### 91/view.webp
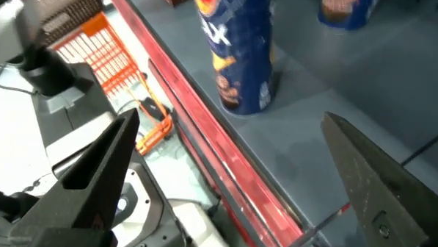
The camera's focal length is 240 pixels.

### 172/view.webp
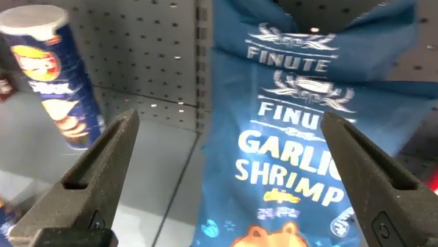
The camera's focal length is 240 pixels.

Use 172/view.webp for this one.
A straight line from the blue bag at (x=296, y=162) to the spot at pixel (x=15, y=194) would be 40 cm long.
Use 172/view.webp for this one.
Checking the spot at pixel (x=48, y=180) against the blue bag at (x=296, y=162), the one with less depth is the blue bag at (x=296, y=162).
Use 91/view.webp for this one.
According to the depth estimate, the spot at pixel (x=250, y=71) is 24 cm from the camera.
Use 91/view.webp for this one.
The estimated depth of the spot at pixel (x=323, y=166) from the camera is 24 cm.
